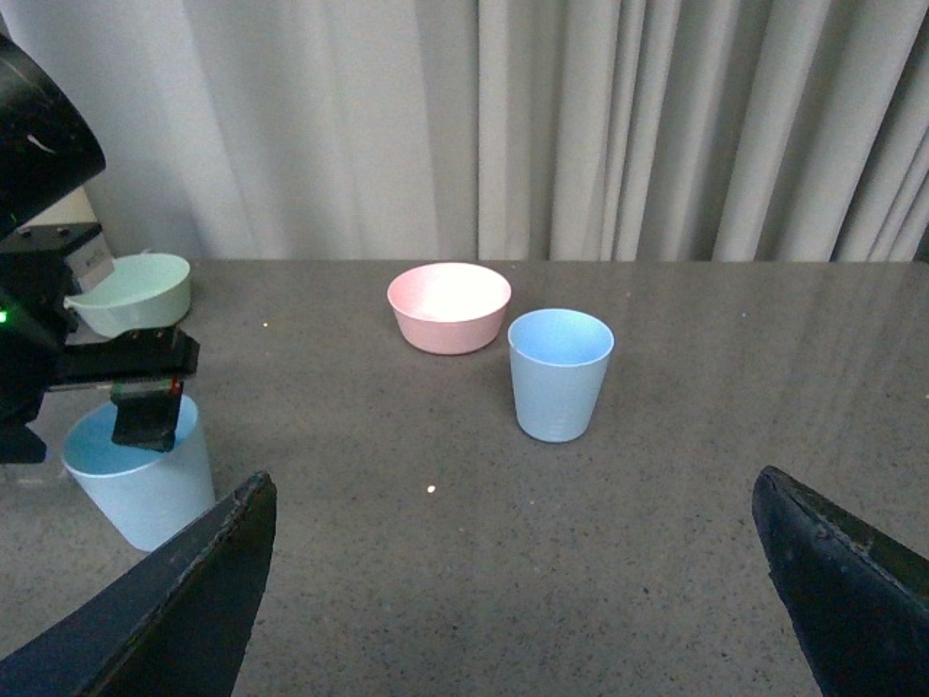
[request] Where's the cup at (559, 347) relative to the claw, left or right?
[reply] right
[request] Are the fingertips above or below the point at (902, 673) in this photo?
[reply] above
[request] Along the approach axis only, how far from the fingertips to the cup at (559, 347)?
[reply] 32.8 cm
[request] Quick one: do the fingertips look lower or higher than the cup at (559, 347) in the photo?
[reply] lower
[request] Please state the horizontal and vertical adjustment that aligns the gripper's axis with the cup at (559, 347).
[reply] 6.6 cm right and 15.6 cm down
